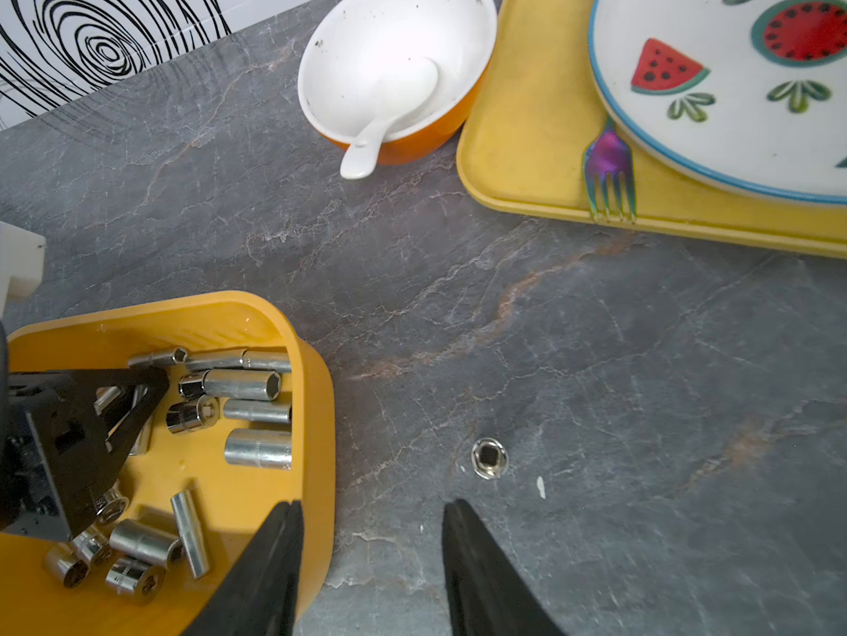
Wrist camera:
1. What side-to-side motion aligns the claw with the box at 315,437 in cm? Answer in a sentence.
The horizontal offset in the image from the tool tip to the box at 315,437 is 2.6cm left.
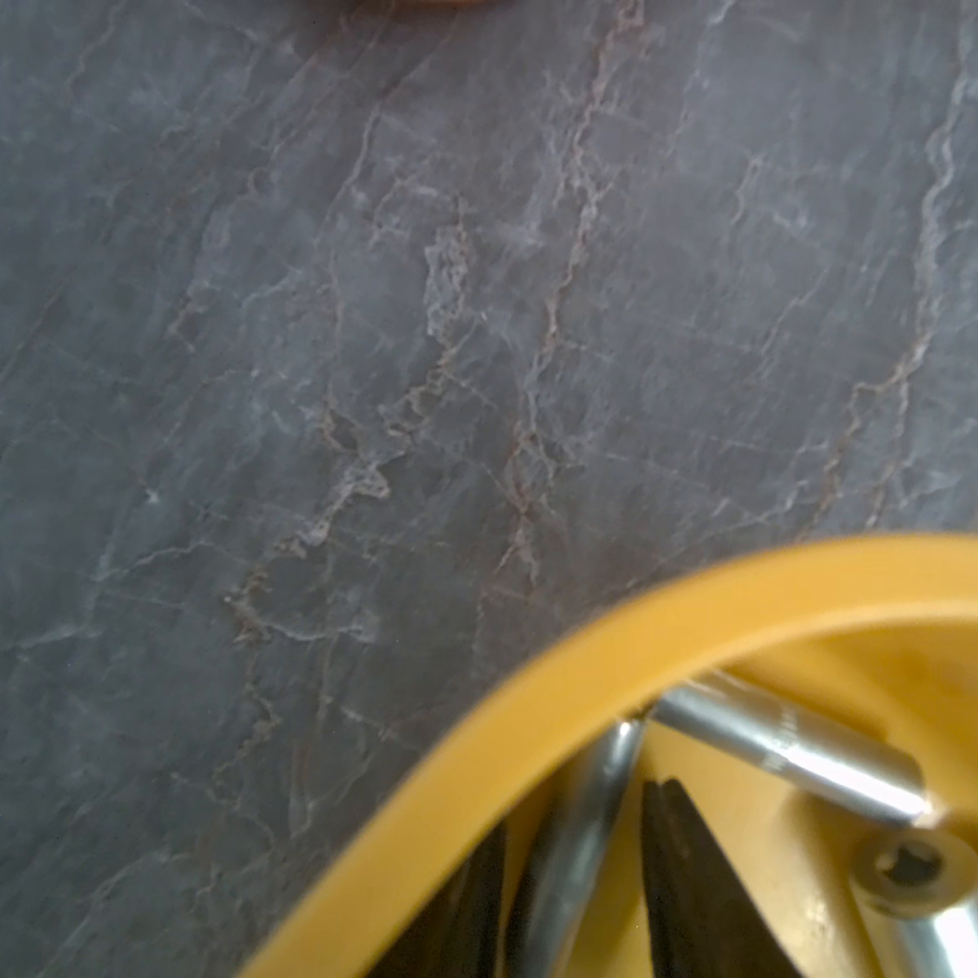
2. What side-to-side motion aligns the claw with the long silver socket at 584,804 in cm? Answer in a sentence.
The horizontal offset in the image from the tool tip to the long silver socket at 584,804 is 0.2cm right.
